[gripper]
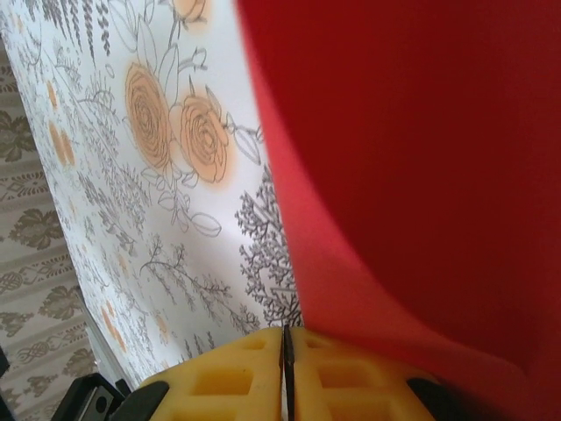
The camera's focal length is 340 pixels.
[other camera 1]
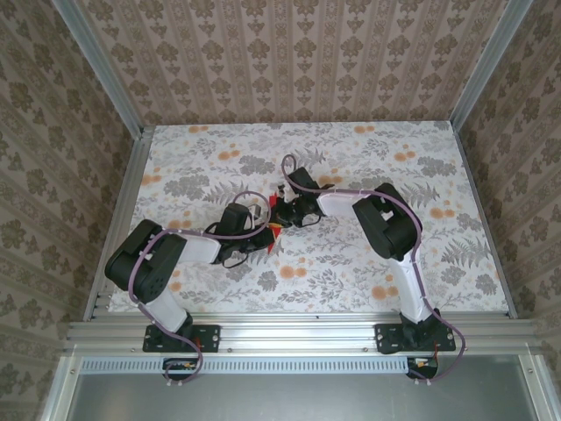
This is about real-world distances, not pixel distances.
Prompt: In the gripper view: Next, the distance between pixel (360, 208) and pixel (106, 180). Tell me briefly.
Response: roughly 7.1 inches

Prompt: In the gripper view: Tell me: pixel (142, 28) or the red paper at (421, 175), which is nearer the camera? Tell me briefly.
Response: It's the red paper at (421, 175).

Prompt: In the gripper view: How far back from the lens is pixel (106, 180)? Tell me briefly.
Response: I'd estimate 7.9 inches.

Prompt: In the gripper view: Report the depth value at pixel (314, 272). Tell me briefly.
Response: The depth is 3.2 inches.

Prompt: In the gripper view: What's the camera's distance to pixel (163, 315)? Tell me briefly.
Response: Pixel (163, 315) sits about 7.8 inches away.

